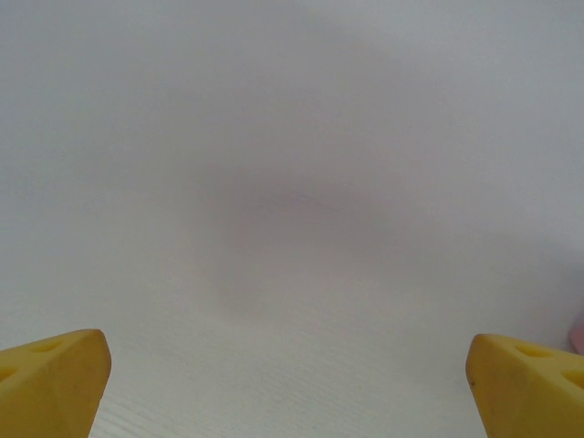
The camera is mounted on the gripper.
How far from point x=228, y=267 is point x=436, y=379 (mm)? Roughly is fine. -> Between point x=436, y=379 and point x=228, y=267, the distance is 143 millimetres.
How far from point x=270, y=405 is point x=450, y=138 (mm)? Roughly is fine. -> Between point x=450, y=138 and point x=270, y=405, the distance is 211 millimetres.
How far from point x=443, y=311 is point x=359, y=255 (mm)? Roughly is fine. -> Between point x=359, y=255 and point x=443, y=311, the distance is 64 millimetres.
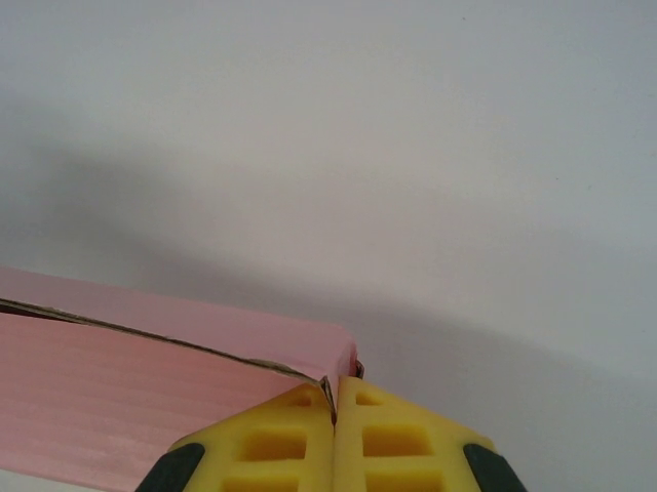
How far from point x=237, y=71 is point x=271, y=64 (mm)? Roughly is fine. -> Between point x=271, y=64 and point x=237, y=71, the distance is 30 millimetres.
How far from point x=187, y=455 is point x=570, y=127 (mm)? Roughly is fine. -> Between point x=570, y=127 and point x=187, y=455, the distance is 305 millimetres.
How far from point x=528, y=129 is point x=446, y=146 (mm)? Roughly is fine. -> Between point x=446, y=146 and point x=528, y=129, the distance is 59 millimetres.
